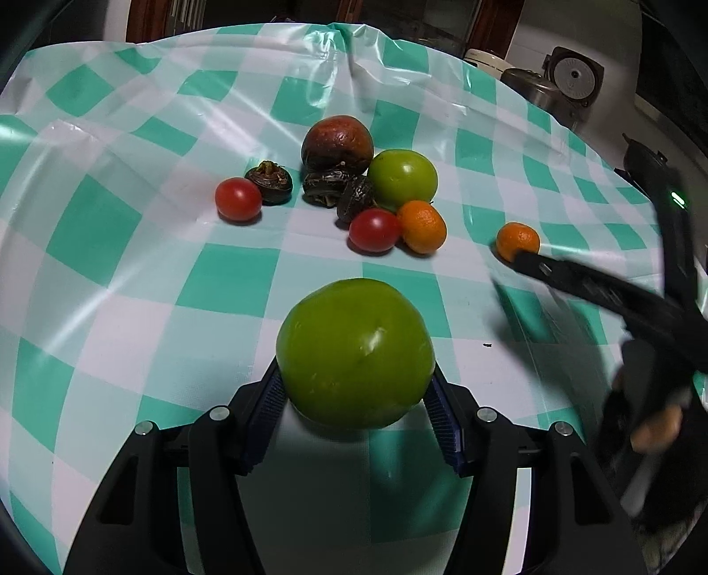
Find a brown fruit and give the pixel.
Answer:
(337,142)

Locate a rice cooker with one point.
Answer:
(573, 78)

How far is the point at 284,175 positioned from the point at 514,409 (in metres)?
0.24

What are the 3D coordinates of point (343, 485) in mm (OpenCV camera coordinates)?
(-5, 82, 96)

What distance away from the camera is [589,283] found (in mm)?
97

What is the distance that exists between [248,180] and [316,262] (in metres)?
0.08

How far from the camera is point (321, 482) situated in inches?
3.77

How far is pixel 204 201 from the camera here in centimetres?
17.9

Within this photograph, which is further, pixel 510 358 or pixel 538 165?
pixel 538 165

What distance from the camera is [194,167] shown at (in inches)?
6.53

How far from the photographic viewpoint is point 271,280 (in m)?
0.16

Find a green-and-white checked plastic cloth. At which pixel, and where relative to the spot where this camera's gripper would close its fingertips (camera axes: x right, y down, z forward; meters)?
(133, 266), offset (-0.146, -0.053, 0.005)

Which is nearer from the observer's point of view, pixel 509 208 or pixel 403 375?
pixel 403 375

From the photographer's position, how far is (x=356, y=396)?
79mm

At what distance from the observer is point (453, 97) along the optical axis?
252 millimetres

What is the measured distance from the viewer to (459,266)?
21.2cm

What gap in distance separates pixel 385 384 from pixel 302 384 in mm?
27

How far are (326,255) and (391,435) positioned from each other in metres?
0.12

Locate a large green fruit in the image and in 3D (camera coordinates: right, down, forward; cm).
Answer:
(356, 354), at (0.1, 1.8, 7.8)

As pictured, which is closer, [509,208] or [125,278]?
[125,278]

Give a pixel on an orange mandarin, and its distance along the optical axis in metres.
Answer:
(423, 226), 0.186 metres

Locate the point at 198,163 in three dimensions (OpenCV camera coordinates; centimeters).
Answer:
(-12.4, -10.3, 17.2)
